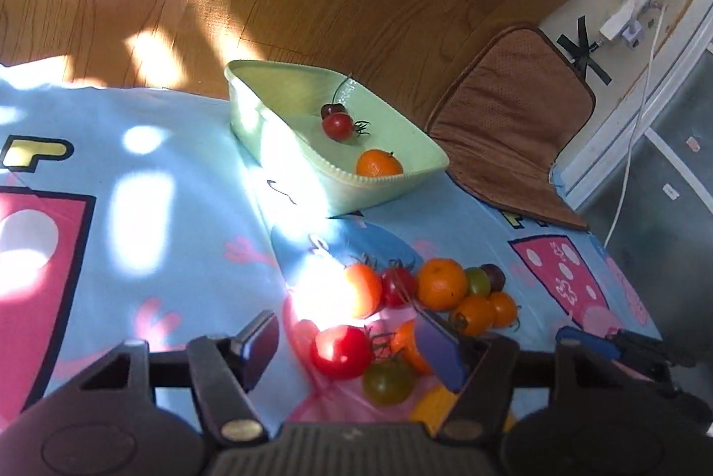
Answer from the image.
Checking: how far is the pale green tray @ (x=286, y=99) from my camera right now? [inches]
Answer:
approximately 14.1 inches
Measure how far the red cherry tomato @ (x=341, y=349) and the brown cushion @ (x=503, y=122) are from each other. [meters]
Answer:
approximately 0.506 meters
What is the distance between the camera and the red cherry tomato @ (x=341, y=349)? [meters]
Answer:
approximately 0.178 meters
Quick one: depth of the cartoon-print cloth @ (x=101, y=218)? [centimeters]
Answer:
approximately 17.9 centimeters
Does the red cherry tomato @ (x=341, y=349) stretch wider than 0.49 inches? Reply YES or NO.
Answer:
YES
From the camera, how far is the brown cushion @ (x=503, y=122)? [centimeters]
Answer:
approximately 55.2 centimeters
